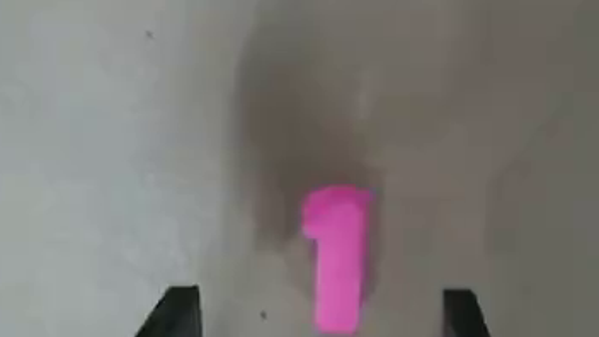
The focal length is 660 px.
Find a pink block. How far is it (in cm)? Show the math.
Pixel: (334, 210)
Edge pixels: (336, 186), (336, 334)
Apparent span = 334 − 186 = 148 px
Physical span ≈ 3.9 cm
Distance = focal length × physical span ÷ apparent span = 660 × 3.9 ÷ 148 = 17.4 cm
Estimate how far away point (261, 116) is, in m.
0.176
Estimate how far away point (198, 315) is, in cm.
14.5
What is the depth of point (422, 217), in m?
0.179
